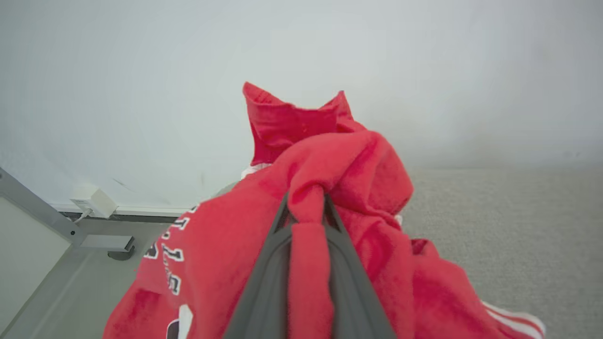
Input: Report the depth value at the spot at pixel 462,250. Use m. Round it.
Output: It's about 0.18 m away.
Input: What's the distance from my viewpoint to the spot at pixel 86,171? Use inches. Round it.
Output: About 26 in from the camera.
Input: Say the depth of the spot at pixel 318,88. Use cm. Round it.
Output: About 39 cm from the camera.
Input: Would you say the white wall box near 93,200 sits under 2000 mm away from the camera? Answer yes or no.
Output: yes
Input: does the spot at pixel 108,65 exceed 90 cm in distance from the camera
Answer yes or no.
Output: no
